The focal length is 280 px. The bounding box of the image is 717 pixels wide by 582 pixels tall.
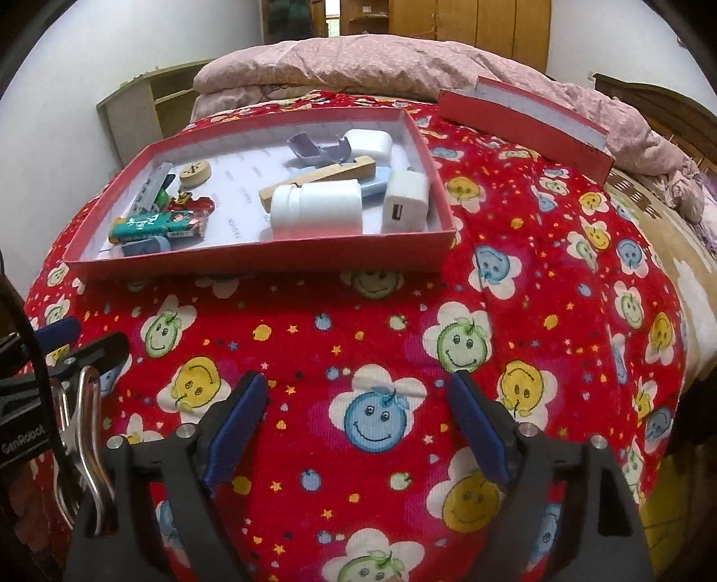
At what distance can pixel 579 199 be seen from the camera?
0.628 ft

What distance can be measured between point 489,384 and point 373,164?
0.145 metres

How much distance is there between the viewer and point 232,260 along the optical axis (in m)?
0.126

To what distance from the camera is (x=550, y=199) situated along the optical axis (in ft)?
0.617

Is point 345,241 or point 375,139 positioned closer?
point 345,241

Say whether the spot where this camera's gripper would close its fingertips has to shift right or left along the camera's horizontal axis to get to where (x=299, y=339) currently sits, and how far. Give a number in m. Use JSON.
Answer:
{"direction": "left", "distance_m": 0.029}

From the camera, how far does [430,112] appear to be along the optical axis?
0.372 meters

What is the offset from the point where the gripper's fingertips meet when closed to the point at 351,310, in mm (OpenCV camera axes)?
(-5, -32, 6)

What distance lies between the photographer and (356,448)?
0.101 m

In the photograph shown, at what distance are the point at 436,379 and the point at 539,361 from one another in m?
0.056

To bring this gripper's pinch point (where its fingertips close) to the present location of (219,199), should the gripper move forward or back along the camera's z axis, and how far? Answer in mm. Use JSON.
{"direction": "forward", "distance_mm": 53}

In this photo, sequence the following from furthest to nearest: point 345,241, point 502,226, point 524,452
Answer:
point 502,226 > point 345,241 > point 524,452

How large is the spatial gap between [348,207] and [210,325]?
0.092m

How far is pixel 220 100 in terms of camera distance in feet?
1.878

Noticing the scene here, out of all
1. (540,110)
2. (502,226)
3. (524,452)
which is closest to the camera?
(524,452)

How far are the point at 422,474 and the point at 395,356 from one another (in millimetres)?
55

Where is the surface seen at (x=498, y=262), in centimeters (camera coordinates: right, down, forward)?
(8.3, -2.3, 14.9)

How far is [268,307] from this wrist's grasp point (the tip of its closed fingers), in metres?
0.058

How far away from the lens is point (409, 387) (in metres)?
0.115

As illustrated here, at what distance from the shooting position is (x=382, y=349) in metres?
0.125

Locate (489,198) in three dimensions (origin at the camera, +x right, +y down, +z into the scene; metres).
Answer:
(0.100, -0.079, 0.184)

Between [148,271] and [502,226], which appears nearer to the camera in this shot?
[148,271]

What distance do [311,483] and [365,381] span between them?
0.166 ft

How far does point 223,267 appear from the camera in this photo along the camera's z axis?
131 mm

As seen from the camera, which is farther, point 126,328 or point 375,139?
point 375,139

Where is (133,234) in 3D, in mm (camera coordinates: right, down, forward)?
(-155, -45, 138)

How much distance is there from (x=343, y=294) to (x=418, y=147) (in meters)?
0.130
